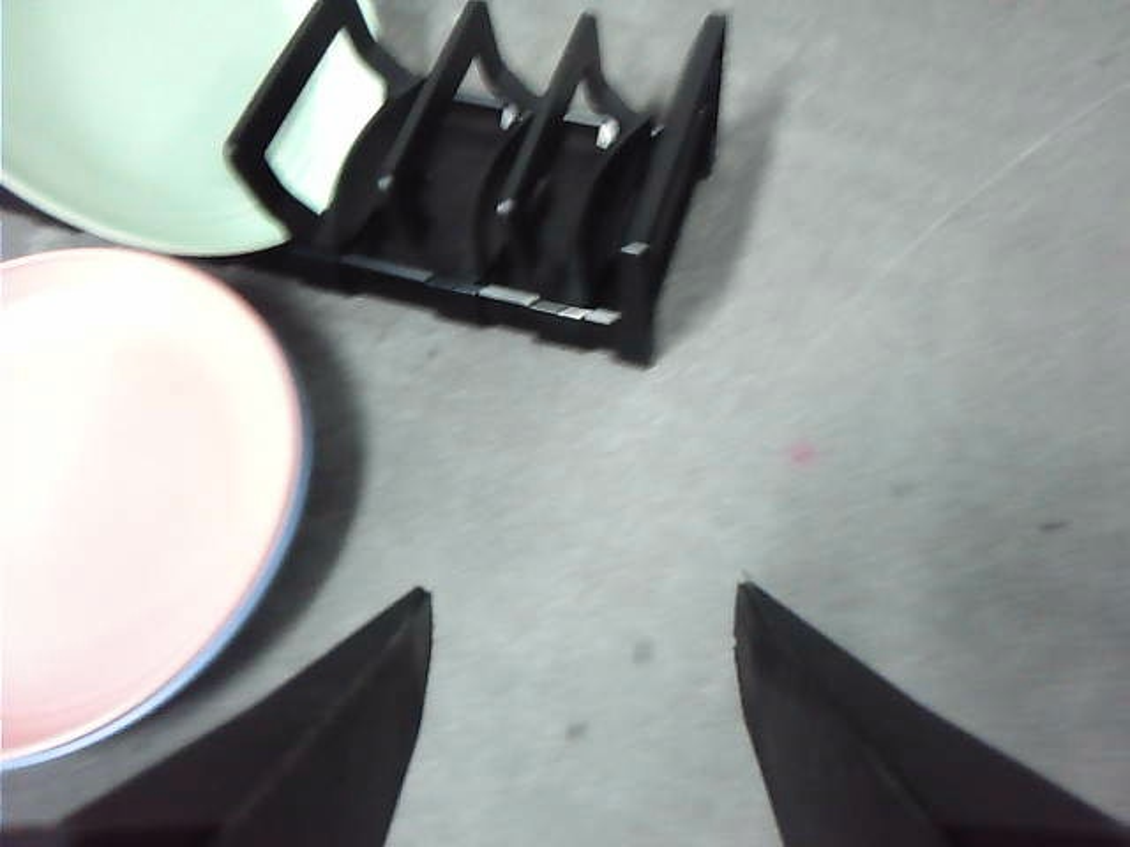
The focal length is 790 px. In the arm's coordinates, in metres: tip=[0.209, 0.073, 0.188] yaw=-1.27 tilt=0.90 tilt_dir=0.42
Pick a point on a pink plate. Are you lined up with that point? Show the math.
Pink plate: at (124, 477)
Going straight down, the gripper lands at: (648, 756)
Offset right in the image: about -0.207 m
Offset up in the image: about 0.104 m
Image right, in the arm's axes = (cos(yaw), sin(yaw)) = (cos(-1.27), sin(-1.27)) = (0.296, -0.955)
Image up, in the arm's axes = (-sin(yaw), cos(yaw)) = (0.955, 0.296)
Move = offset right * image right + offset up * image up = -0.207 * (0.296, -0.955) + 0.104 * (0.955, 0.296) = (0.038, 0.228) m
New position = tip + move = (0.209, 0.073) + (0.038, 0.228) = (0.247, 0.301) m
Length of the move = sqrt(0.038^2 + 0.228^2) = 0.231 m
Lined up (within 0.02 m)? 0.231 >= 0.02, so no
